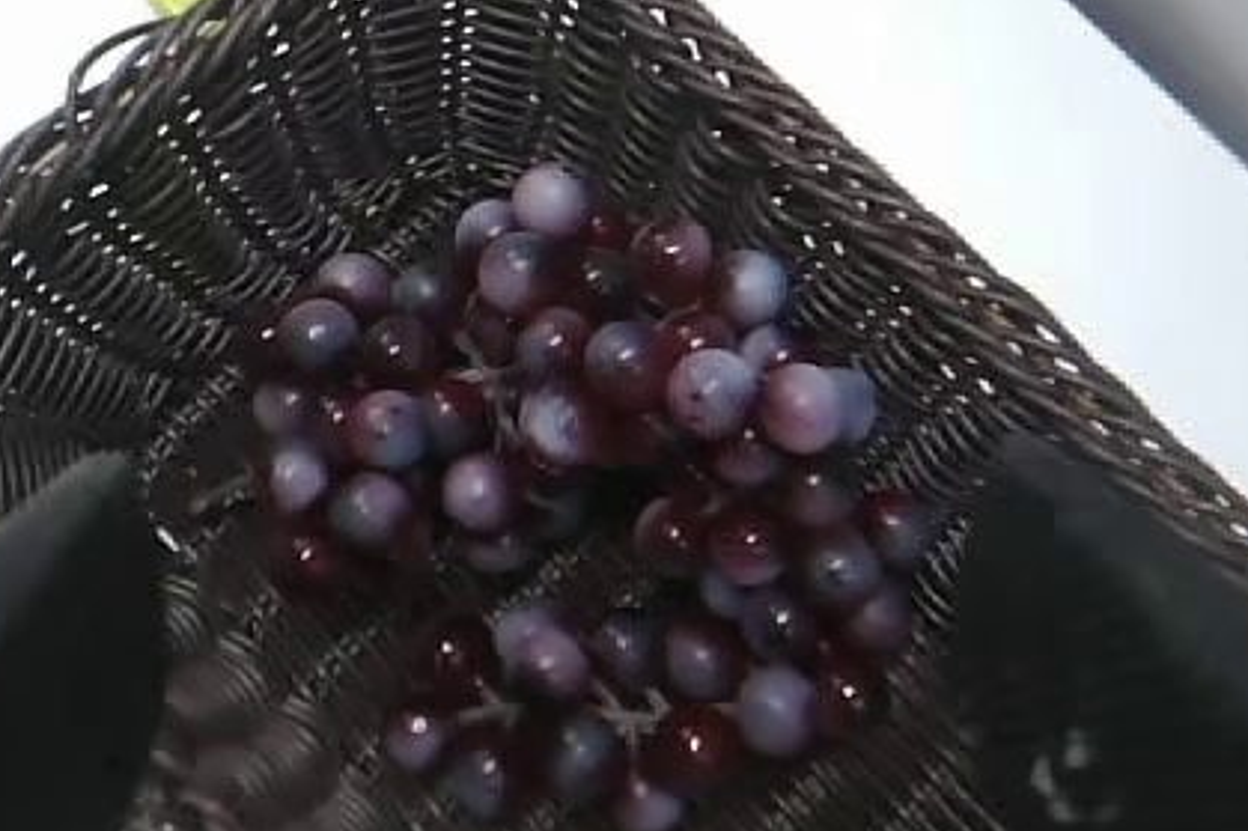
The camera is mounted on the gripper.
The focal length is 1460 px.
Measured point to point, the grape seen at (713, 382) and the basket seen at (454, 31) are 11cm apart.
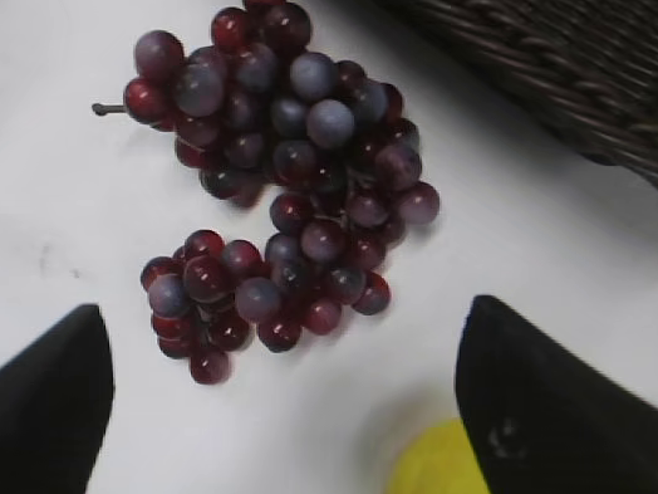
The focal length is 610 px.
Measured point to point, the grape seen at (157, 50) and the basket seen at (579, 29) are 18cm apart.
